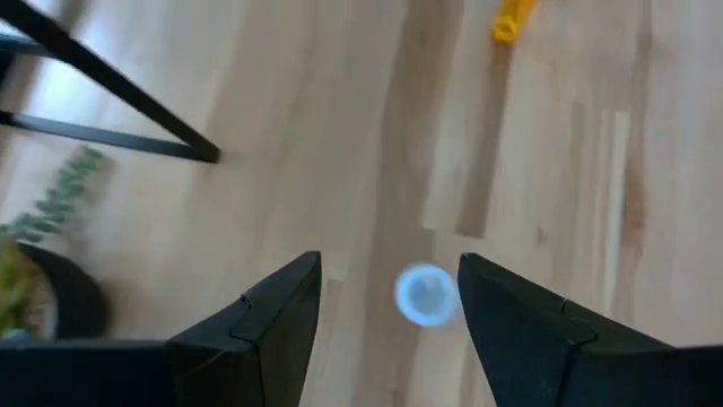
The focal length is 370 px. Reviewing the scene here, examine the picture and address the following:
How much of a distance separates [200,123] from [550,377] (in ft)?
0.932

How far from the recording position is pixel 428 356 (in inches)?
9.38

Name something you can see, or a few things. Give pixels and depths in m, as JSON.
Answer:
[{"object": "pale blue-capped bottle", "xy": [426, 295], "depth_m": 0.244}]

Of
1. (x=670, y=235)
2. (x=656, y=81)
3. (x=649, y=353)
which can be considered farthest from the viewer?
(x=656, y=81)

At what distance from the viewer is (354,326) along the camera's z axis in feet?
0.804

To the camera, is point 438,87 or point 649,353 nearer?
point 649,353

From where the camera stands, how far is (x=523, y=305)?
0.240ft

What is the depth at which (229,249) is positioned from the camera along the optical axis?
0.261 meters

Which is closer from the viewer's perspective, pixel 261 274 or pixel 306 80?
pixel 261 274

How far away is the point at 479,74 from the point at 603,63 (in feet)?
0.299

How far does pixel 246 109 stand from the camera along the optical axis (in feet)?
0.922

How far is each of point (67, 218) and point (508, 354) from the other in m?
0.321

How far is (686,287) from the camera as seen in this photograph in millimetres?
235

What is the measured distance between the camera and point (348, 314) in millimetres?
247

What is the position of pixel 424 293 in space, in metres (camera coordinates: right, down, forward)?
(0.040, 0.058, 0.245)

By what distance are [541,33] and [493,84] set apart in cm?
5.7

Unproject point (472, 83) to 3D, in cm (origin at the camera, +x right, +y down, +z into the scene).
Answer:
(8.1, -9.2, 27.3)

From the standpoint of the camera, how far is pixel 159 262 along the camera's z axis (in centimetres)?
26.2
